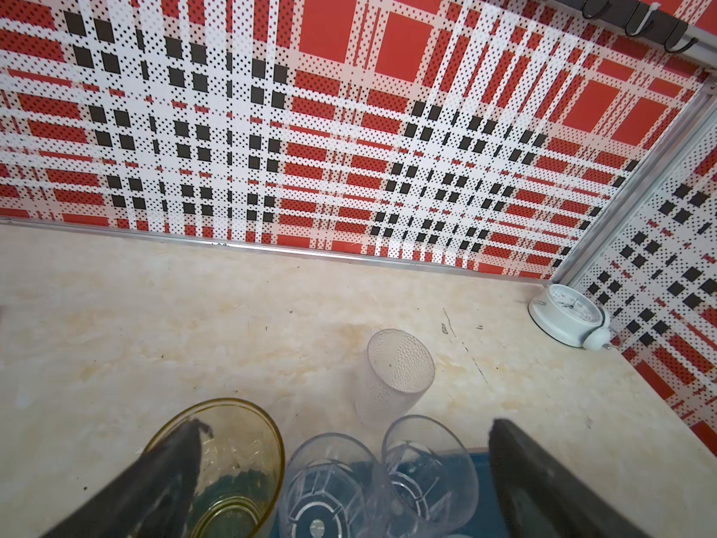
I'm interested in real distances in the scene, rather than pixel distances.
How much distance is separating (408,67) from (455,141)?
0.508 ft

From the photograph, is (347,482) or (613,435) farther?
(613,435)

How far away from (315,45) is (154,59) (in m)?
0.219

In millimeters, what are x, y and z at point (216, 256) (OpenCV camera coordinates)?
(-247, -21, 510)

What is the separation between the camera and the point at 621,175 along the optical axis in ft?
2.149

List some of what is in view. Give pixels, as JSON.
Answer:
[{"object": "amber glass", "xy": [230, 447]}]

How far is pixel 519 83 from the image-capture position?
0.511 metres

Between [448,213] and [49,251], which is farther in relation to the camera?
[448,213]

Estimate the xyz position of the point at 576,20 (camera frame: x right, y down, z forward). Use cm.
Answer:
(32.5, -34.8, 46.4)

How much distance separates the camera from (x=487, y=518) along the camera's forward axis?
1.092 feet

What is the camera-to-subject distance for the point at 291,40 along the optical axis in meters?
0.414

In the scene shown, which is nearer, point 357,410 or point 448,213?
point 357,410

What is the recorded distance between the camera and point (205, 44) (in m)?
0.395

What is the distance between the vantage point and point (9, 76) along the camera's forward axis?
14.50 inches

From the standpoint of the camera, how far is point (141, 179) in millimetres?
489

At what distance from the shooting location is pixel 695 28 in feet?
1.500

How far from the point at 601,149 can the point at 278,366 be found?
2.318 feet

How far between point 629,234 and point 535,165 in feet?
0.899
